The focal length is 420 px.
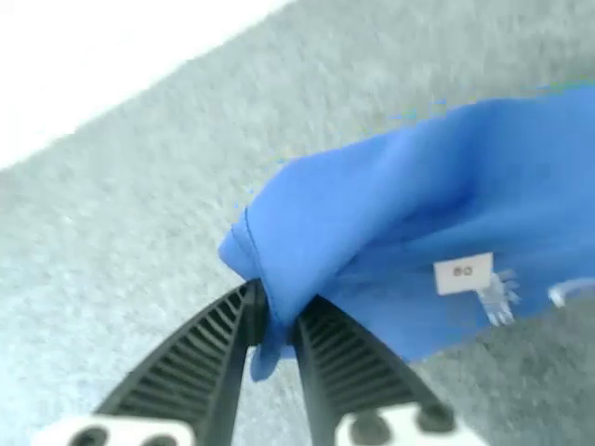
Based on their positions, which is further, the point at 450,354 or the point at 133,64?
the point at 133,64

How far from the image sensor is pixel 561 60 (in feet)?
1.018

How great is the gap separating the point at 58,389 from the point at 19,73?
1.059 ft

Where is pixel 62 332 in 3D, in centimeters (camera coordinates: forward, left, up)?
(40.8, 21.7, -10.8)

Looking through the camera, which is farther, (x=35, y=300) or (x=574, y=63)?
(x=35, y=300)

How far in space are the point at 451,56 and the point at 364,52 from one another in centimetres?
7.4

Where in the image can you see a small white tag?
[463,272]

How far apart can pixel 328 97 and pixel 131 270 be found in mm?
250

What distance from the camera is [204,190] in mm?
416

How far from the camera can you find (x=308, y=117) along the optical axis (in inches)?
15.12

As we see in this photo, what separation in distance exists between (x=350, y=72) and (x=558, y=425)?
30.5 centimetres

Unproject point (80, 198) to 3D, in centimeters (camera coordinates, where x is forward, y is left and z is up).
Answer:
(45.1, 22.2, 2.3)

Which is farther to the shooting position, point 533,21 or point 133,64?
point 133,64

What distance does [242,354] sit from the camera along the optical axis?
0.371 ft

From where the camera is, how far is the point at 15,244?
0.460 m

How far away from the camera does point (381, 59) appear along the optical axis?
357mm

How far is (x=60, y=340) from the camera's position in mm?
405

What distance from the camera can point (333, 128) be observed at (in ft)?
1.214
